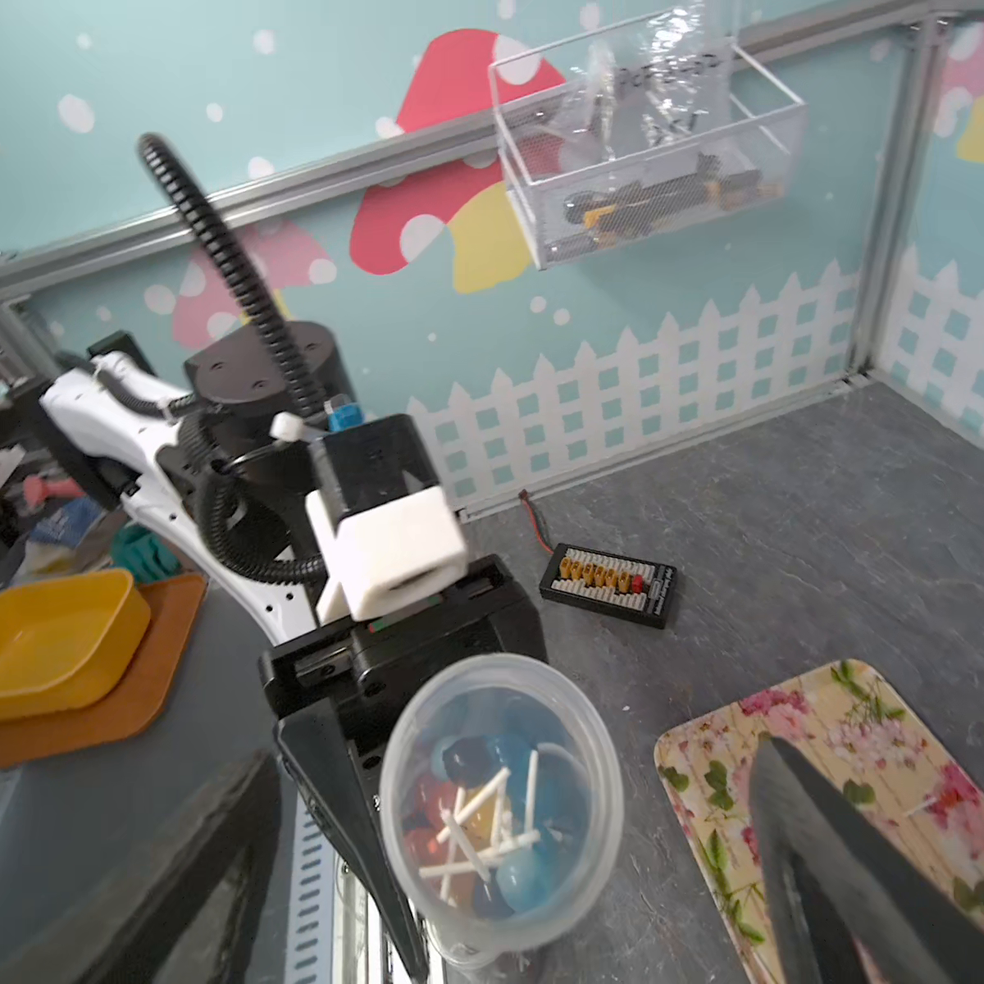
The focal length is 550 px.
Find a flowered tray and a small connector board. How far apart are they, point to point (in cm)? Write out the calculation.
Flowered tray: at (835, 712), depth ~ 48.4 cm
Small connector board: at (616, 585), depth ~ 61.2 cm
Gap in the image plane ~ 18.6 cm
Depth gap = 61.2 - 48.4 = 12.8 cm
Distance = sqrt(gap in the image plane**2 + depth gap**2) = sqrt(18.6**2 + 12.8**2) = 22.6 cm
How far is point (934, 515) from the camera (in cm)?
61.0
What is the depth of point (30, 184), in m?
0.53
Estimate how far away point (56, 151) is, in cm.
51.7
